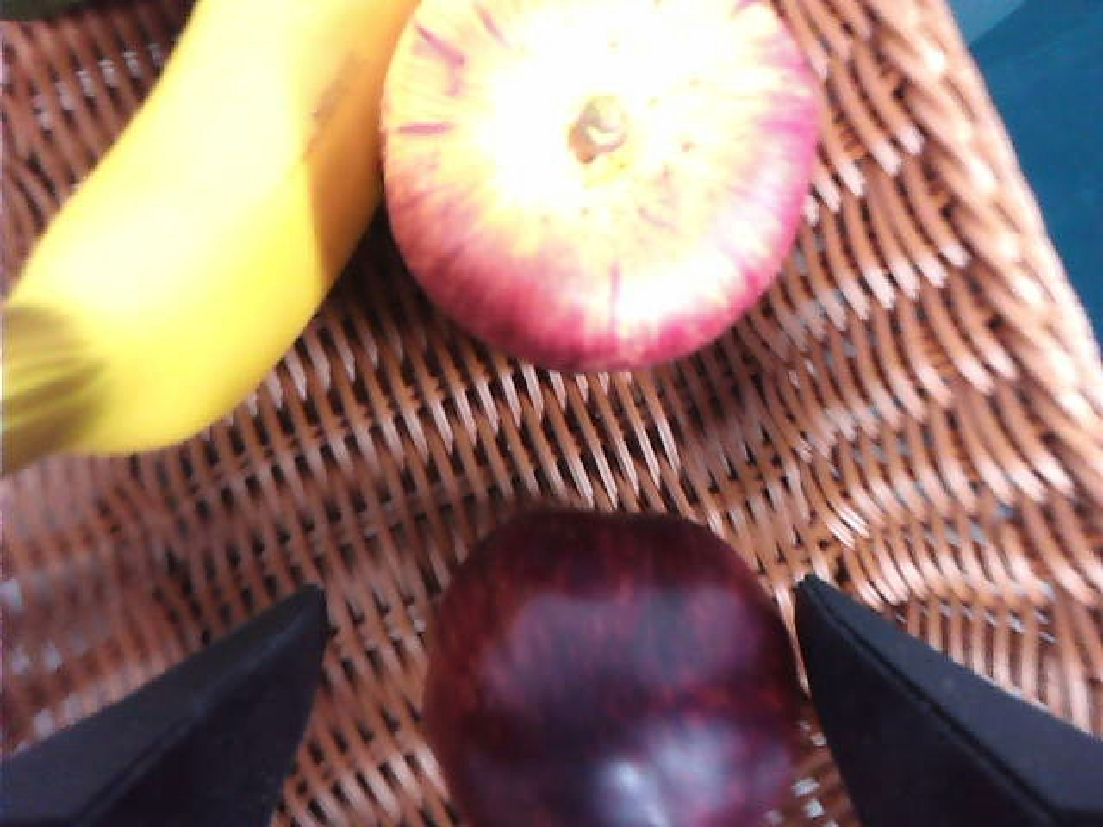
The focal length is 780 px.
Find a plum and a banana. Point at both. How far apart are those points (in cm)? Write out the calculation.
Plum: pixel (605, 671), depth ~ 10.7 cm
Banana: pixel (188, 243), depth ~ 10.8 cm
Gap in the image plane ~ 8.2 cm
Depth gap = 10.8 - 10.7 = 0.1 cm
Straight-line distance = sqrt(gap in the image plane**2 + depth gap**2) = sqrt(8.2**2 + 0.1**2) = 8.2 cm
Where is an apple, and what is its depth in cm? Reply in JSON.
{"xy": [595, 173], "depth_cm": 11.3}
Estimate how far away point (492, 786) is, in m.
0.11
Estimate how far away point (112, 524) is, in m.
0.15
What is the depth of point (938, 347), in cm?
14.1
